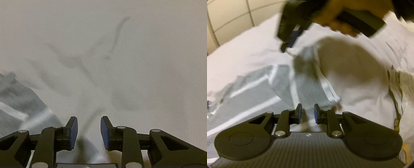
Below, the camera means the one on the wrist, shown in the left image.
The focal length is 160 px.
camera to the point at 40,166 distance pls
around 5.3 centimetres
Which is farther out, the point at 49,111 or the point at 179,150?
the point at 49,111
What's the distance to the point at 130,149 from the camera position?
around 7.2 centimetres
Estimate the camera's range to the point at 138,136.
around 9.7 centimetres
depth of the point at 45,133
around 8.7 centimetres
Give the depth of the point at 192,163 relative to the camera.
around 5.4 centimetres
